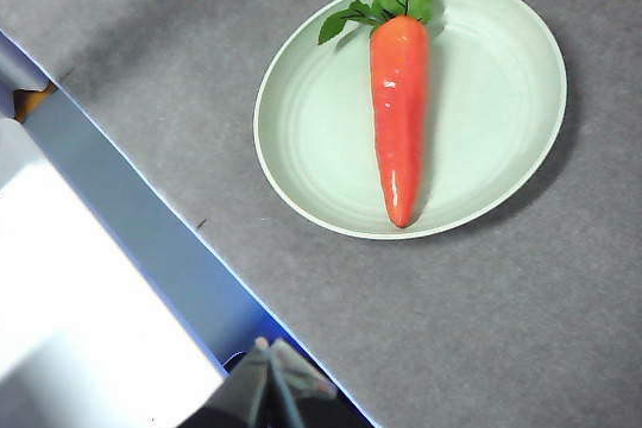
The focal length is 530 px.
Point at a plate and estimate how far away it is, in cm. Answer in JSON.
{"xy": [497, 86], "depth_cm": 35.5}
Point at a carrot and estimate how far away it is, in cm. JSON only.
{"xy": [397, 14], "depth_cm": 36.4}
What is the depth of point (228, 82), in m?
0.431
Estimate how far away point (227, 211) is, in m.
0.392
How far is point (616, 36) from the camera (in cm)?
34.4
